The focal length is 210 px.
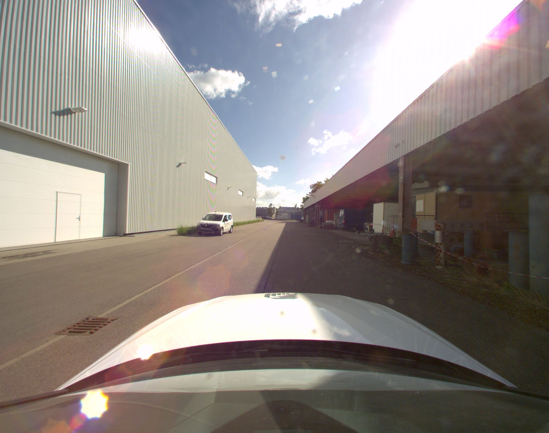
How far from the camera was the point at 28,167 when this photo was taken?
27.2ft

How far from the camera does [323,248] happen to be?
9862 millimetres

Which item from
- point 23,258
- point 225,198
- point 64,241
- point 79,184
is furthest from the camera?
point 225,198

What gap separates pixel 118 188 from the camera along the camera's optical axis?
1253cm

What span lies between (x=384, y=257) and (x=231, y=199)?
30434 mm

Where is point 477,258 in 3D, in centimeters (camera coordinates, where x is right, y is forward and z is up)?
(560, 578, -122)

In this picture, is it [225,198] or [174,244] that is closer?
[174,244]

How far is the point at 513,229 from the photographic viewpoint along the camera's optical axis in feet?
14.8

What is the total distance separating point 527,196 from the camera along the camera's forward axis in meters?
4.04

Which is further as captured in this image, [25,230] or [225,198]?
[225,198]

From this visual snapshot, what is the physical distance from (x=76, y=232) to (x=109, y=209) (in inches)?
84.9

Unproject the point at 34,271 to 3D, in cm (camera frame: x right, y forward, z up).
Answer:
(-615, 517, -141)

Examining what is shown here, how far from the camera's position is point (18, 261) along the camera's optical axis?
608cm

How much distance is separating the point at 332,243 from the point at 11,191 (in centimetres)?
1402

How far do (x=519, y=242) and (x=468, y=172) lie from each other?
14.2 m

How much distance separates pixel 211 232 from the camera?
1491cm

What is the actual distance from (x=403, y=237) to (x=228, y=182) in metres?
29.7

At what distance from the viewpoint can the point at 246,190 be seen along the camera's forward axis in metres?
47.7

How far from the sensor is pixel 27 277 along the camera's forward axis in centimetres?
478

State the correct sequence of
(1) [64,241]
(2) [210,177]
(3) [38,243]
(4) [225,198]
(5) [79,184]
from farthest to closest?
(4) [225,198]
(2) [210,177]
(5) [79,184]
(1) [64,241]
(3) [38,243]

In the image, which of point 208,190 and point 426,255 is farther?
point 208,190

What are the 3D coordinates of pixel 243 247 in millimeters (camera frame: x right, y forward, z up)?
(-1754, 10309, -1608)

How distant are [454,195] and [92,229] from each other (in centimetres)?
1788
